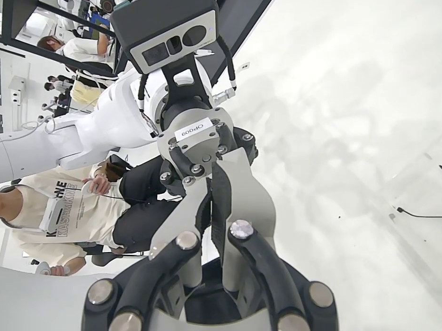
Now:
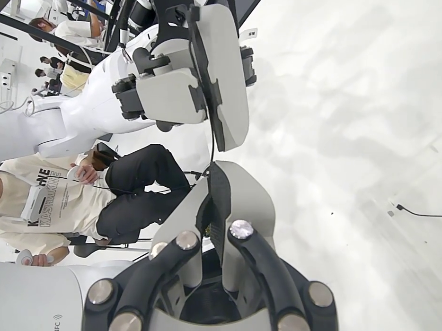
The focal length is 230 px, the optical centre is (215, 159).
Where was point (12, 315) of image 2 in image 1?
[46, 323]
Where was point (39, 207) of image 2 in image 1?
[57, 218]
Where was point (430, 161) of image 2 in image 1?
[425, 167]
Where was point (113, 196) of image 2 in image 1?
[128, 205]
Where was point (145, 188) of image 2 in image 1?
[158, 197]
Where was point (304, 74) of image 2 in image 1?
[307, 88]
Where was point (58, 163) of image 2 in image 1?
[74, 175]
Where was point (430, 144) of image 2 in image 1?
[425, 152]
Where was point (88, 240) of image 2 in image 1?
[104, 249]
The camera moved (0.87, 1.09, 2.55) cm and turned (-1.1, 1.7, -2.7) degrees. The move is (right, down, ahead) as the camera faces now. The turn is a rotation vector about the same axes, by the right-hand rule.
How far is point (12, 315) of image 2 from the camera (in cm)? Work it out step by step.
In image 1: (46, 323)
Lens distortion: too large to triangulate
Estimated depth: about 29.7 cm
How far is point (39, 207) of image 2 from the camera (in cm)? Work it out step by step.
In image 1: (57, 218)
Lens distortion: small
Corrected for the turn = (57, 218) rotated by (1.1, -1.7, 2.7) degrees = (45, 207)
Shift in x = 45 - 39 = 6 px, too small to triangulate
Estimated depth: about 95.3 cm
